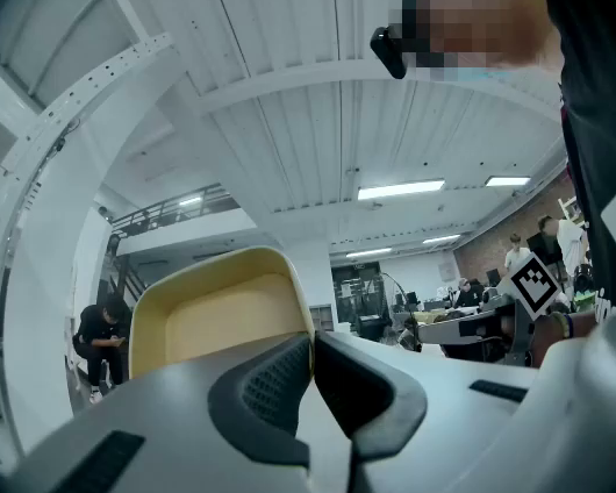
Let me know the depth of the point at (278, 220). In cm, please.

Roughly 317 centimetres.

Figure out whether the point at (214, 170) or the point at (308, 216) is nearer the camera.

The point at (214, 170) is in front.

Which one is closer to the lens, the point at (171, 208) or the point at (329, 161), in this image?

The point at (329, 161), I think.

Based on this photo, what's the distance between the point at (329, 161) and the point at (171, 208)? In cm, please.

That's roughly 419 centimetres.

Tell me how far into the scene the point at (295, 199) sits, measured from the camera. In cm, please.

About 288 centimetres.

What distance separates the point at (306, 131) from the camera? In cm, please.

172 centimetres.

